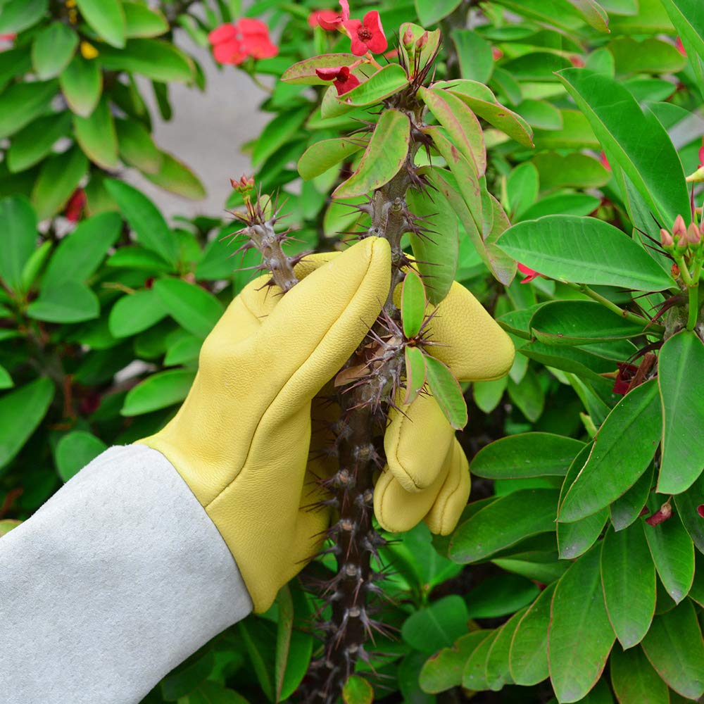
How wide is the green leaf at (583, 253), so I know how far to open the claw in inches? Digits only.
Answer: 1.1
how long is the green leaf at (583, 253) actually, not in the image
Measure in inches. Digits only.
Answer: 2.9
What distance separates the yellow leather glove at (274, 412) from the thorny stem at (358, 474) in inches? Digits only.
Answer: 2.3
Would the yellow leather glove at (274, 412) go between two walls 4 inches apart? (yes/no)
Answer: No.
